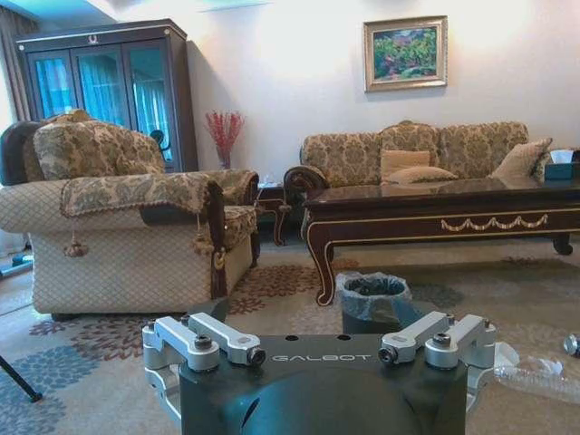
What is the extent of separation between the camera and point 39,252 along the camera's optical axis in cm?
158.6

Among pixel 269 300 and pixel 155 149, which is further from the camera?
pixel 155 149

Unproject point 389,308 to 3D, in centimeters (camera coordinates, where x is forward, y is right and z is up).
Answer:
(108.4, 29.6, -26.2)

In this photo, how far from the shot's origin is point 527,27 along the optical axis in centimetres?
334.3

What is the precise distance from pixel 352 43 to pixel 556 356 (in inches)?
127.73

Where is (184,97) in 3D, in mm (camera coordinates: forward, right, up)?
(3566, -1076, 1255)

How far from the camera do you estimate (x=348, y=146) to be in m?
3.38

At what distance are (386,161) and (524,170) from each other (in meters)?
1.09

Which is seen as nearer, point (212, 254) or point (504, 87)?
point (212, 254)

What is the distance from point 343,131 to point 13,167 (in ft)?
9.26

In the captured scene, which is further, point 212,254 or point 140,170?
point 140,170

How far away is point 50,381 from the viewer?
121.5 centimetres

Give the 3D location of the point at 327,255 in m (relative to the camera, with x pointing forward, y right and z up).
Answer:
(1.674, 0.168, -0.153)

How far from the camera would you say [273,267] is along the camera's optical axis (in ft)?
7.93

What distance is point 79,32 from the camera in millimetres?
3327

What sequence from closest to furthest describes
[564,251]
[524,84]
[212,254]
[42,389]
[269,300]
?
[42,389], [212,254], [269,300], [564,251], [524,84]

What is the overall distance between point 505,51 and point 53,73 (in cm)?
441.0

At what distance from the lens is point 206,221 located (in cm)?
156.7

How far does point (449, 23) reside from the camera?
3405mm

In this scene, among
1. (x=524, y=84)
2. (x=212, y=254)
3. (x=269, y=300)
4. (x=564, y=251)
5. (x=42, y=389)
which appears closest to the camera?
(x=42, y=389)

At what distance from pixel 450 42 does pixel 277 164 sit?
2062mm

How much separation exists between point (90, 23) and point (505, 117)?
4.35 m

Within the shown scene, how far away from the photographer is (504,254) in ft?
7.77
